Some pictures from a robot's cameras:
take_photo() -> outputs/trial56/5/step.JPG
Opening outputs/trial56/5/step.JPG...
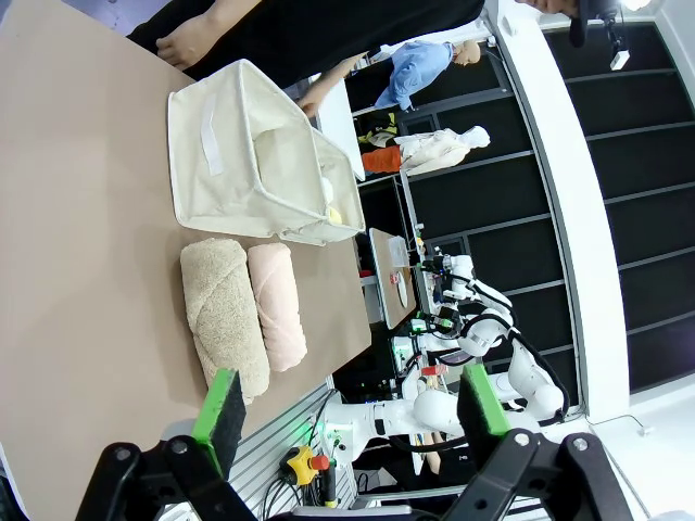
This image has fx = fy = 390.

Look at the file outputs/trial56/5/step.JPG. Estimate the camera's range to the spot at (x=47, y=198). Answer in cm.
31 cm

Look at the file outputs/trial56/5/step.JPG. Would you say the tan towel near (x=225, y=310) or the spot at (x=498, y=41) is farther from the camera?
the spot at (x=498, y=41)

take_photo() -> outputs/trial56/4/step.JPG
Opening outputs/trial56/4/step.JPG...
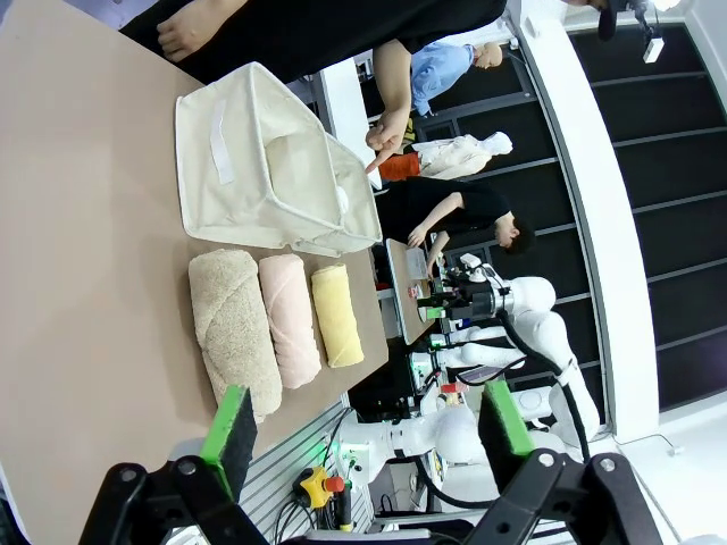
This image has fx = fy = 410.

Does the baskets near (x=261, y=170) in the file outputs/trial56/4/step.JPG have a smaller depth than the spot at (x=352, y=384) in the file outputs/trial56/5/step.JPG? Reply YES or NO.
YES

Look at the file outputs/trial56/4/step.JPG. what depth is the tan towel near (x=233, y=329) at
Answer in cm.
46 cm

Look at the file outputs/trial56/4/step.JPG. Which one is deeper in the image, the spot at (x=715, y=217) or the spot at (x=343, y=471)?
the spot at (x=715, y=217)

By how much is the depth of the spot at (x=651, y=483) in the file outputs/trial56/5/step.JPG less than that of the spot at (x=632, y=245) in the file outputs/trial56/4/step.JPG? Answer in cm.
143 cm

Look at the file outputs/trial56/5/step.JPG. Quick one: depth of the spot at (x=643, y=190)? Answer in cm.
338 cm

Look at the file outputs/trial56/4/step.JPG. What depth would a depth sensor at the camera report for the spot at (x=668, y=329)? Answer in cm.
342 cm

